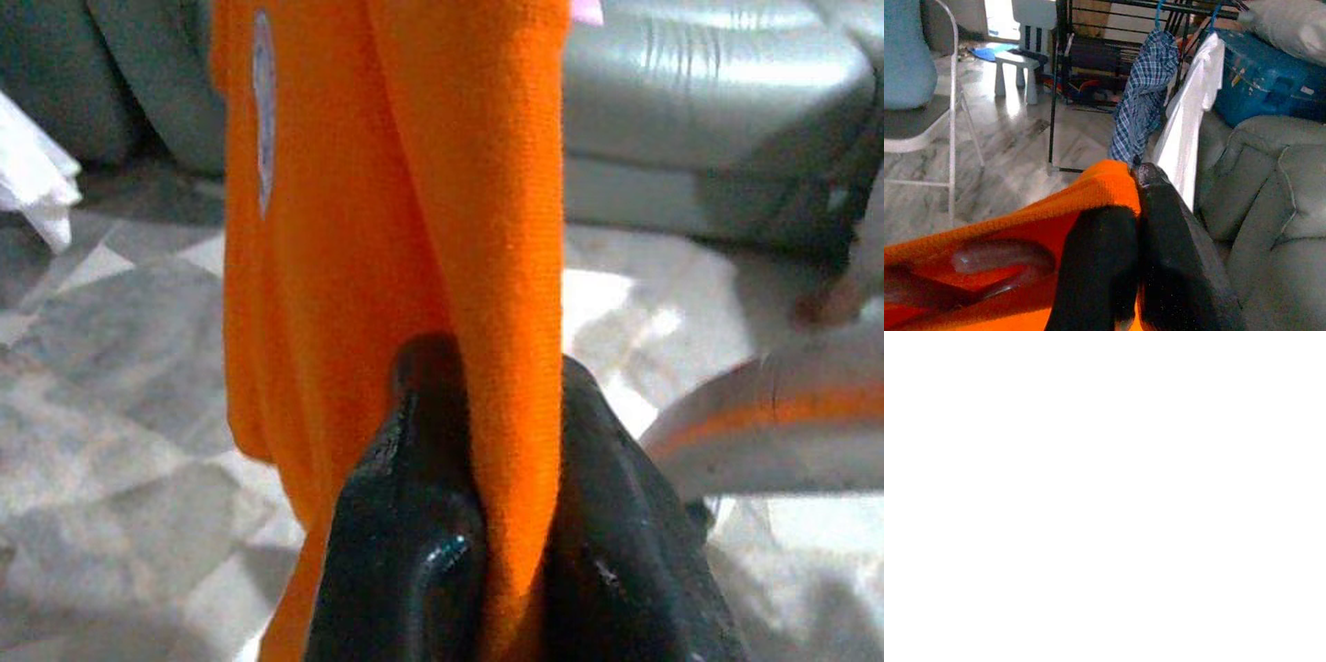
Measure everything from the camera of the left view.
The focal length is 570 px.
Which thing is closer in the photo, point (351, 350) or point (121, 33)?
point (351, 350)

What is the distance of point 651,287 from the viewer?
3.724ft

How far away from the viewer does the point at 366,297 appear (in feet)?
0.332

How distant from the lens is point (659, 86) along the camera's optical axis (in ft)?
2.992

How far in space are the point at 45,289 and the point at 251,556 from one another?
2.066 ft

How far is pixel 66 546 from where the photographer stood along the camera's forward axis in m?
0.754

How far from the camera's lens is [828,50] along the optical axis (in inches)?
36.79

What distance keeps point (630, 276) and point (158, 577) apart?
38.42 inches

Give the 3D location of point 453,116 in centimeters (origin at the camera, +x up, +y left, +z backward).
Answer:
(2.3, -0.1, -6.0)

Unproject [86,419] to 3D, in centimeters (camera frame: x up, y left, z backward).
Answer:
(-13.8, 55.2, -85.6)

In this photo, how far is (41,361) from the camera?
0.905m

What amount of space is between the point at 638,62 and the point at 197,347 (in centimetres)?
87.3

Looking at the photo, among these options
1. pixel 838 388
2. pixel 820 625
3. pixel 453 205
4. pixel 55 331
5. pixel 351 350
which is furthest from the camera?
pixel 55 331

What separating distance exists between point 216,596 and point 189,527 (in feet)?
0.347

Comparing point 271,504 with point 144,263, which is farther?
point 144,263

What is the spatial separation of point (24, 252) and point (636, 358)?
115.5 centimetres

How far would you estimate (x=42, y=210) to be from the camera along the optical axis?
0.823 metres

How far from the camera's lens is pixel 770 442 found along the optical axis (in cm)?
33.3

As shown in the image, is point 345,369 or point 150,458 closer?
point 345,369

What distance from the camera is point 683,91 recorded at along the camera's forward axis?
914 millimetres

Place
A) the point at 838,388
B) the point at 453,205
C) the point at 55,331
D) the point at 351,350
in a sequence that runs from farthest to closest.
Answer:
the point at 55,331, the point at 838,388, the point at 351,350, the point at 453,205

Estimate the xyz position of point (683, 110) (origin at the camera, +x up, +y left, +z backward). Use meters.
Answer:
(0.373, -0.403, -0.931)

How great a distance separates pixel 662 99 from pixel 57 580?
1144mm
